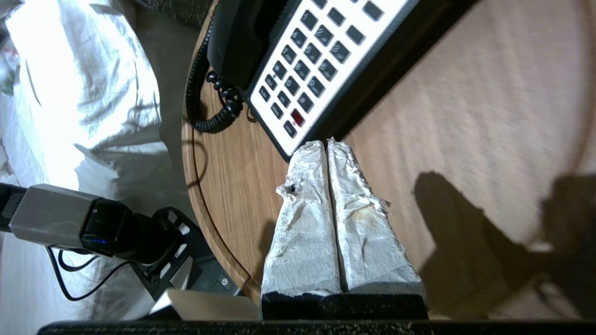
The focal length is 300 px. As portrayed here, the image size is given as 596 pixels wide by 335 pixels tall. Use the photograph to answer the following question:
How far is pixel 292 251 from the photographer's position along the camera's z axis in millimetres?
77

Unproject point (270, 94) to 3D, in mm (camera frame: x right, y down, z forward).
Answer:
(-25, -65, 262)

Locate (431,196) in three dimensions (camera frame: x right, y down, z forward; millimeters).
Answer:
(94, 19, 211)

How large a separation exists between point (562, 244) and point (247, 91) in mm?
258

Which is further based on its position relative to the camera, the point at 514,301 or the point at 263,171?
the point at 263,171

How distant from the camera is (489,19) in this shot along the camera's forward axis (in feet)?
0.628

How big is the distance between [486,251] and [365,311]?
16.4 centimetres

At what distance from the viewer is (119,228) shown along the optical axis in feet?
1.635

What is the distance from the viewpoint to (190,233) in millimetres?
620

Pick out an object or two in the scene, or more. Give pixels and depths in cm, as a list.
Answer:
- grey keys (303, 70): 23.2 cm

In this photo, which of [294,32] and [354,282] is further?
[294,32]

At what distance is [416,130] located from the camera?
21.8 centimetres

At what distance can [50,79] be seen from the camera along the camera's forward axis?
49.2cm

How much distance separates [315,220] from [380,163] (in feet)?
0.536

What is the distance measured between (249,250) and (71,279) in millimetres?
613

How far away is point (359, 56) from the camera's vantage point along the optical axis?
198 millimetres

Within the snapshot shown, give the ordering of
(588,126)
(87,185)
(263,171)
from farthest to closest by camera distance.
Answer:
(87,185)
(263,171)
(588,126)

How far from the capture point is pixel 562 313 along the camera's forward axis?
0.165m
